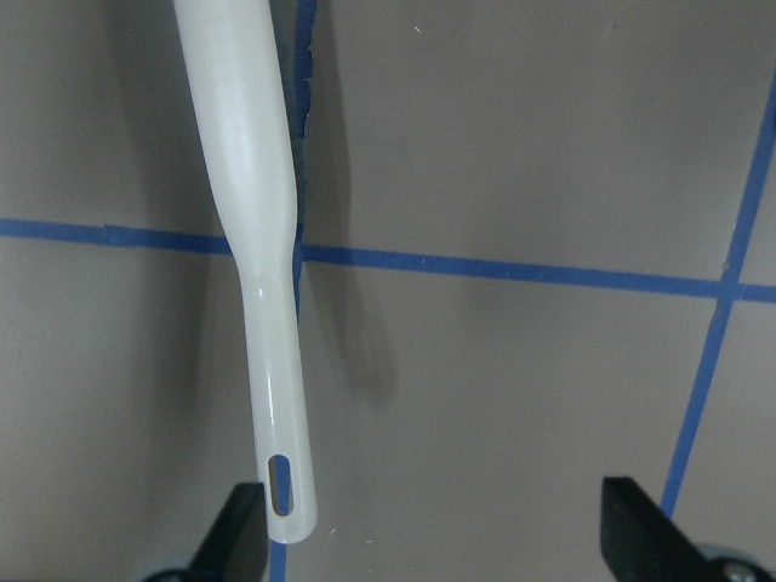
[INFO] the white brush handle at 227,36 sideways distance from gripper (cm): left: 8
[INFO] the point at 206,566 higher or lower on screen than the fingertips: lower
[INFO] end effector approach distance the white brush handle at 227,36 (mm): 77
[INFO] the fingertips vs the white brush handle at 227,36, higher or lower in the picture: lower
